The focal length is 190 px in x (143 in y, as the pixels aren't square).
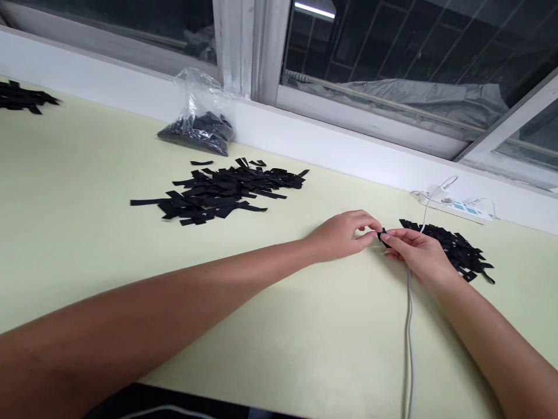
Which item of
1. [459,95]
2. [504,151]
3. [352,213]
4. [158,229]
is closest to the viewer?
[352,213]

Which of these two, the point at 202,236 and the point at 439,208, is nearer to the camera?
the point at 202,236

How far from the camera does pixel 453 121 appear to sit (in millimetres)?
541

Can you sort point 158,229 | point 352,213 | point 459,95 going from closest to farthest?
point 352,213 → point 158,229 → point 459,95

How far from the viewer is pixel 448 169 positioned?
1.465 ft

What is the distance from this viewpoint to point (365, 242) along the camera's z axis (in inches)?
10.60

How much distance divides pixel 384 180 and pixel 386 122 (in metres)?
0.24

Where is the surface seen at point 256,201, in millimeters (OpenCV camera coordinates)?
(-40, -21, 401)

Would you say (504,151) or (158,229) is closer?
(158,229)

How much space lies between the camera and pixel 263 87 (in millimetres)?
576

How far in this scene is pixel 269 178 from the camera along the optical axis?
0.46 m

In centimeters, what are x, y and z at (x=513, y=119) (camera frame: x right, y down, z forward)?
(57.9, -29.8, 33.6)

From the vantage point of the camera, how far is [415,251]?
24.2 centimetres

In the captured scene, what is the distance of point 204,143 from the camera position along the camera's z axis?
523 millimetres

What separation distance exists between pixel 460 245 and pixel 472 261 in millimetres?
53

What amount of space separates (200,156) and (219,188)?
19.0 cm

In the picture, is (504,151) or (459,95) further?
(459,95)

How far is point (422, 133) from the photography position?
496 millimetres

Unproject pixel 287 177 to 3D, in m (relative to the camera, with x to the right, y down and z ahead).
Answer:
(0.026, -0.109, 0.486)

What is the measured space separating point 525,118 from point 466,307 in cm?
60.3

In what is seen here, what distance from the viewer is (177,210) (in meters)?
0.36

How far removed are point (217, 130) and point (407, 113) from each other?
0.65 meters

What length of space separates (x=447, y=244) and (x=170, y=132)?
73.2cm
